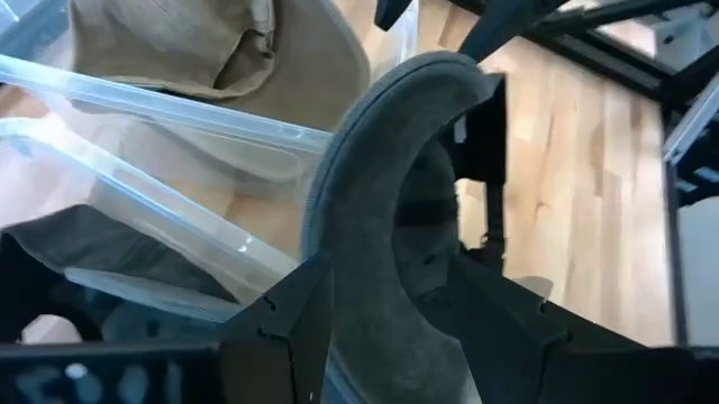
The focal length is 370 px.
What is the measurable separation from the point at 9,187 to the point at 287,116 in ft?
0.787

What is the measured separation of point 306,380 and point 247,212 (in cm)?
29.1

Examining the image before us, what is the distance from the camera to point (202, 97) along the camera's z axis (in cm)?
28.3

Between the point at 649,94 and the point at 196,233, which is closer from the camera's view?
the point at 196,233

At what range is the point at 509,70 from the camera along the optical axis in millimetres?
507

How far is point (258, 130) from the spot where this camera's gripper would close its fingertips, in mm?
144

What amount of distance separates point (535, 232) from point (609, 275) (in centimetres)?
9.8

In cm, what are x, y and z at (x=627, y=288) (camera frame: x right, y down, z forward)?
(30.3, 9.5, 41.1)

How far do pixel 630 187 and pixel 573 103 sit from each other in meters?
0.137

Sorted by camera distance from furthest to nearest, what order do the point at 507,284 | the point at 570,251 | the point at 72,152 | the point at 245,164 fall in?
1. the point at 570,251
2. the point at 245,164
3. the point at 72,152
4. the point at 507,284

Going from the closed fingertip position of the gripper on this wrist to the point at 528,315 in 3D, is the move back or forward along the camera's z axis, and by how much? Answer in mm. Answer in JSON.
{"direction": "back", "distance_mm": 41}

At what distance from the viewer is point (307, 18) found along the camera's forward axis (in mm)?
288

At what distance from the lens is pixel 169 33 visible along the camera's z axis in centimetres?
26.9

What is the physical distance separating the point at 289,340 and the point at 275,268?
0.454ft

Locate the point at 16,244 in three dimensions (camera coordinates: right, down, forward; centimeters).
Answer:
(-18.0, 2.0, 18.7)

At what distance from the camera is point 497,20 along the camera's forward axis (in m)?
0.154

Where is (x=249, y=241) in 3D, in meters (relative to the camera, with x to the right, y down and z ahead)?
(-0.061, 0.020, 0.198)

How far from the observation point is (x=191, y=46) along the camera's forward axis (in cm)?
27.8

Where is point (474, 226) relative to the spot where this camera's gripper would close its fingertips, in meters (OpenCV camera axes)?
(0.110, 0.003, 0.280)

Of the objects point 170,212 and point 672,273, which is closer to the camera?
point 170,212

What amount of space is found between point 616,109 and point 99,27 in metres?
0.614

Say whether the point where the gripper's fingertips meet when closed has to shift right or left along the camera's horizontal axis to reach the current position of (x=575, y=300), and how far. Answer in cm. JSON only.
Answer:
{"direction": "right", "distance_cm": 22.0}

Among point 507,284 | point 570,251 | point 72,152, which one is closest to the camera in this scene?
point 507,284

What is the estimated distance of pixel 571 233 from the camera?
1.391 feet

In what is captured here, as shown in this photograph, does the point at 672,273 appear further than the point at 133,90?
Yes

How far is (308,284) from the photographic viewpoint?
8.1 cm

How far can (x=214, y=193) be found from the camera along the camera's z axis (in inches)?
13.47
